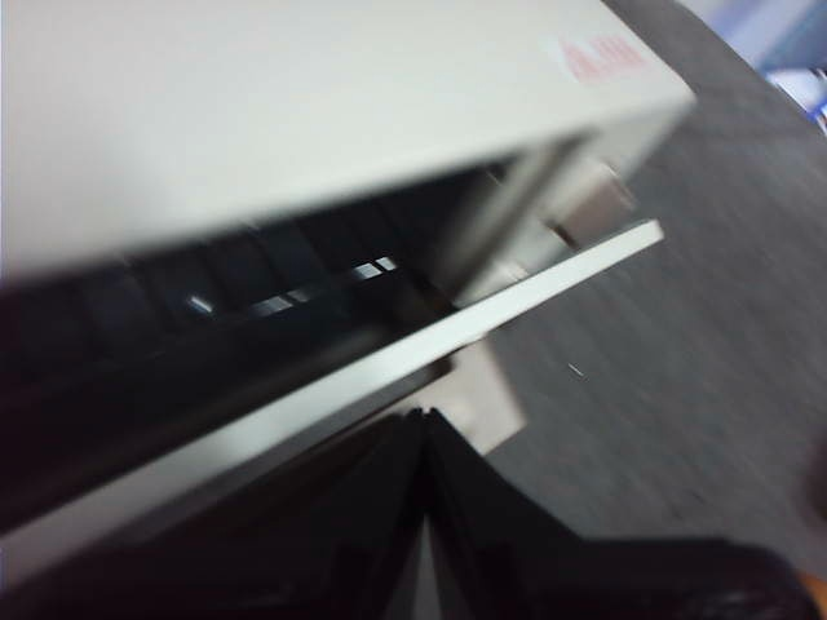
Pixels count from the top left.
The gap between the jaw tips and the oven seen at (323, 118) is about 8.0 cm.
